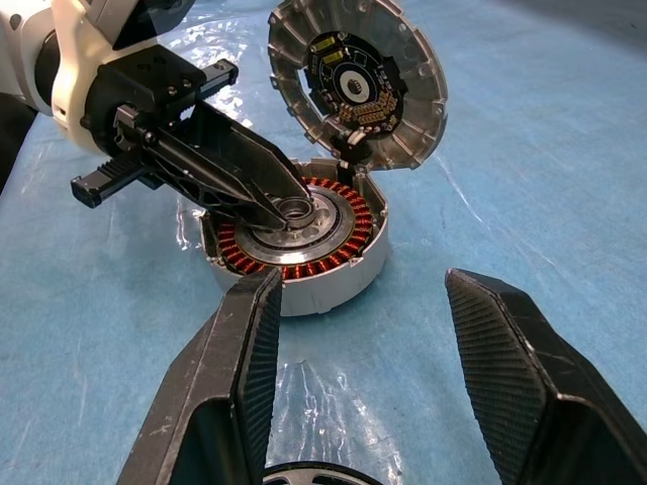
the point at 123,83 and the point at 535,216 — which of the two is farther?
the point at 535,216

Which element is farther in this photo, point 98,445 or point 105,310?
point 105,310

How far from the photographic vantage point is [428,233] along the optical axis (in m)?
0.224

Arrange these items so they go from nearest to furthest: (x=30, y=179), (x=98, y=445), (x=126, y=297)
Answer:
(x=98, y=445)
(x=126, y=297)
(x=30, y=179)

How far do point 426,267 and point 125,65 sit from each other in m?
0.169

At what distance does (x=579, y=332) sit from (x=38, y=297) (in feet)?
0.898

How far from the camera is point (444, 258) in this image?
0.690 feet

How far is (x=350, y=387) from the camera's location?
166 millimetres

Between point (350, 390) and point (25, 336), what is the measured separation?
0.168 m

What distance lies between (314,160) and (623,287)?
0.166 metres

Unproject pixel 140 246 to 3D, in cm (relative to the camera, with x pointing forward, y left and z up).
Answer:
(24.1, 10.9, 0.1)

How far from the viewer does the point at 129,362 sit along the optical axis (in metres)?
0.185

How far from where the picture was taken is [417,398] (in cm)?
15.9

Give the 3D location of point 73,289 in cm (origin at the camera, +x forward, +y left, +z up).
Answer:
(22.2, 13.8, -2.4)

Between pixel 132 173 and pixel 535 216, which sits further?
pixel 535 216

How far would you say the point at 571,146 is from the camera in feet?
0.892

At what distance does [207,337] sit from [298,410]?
0.102 m

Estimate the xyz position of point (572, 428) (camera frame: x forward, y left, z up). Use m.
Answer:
(0.061, -0.039, -0.028)

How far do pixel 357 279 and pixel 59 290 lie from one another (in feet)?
0.556

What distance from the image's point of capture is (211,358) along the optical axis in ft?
0.223

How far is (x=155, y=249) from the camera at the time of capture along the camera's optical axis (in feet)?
0.780

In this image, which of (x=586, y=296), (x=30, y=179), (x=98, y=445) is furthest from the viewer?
(x=30, y=179)

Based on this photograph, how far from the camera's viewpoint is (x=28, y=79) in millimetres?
187
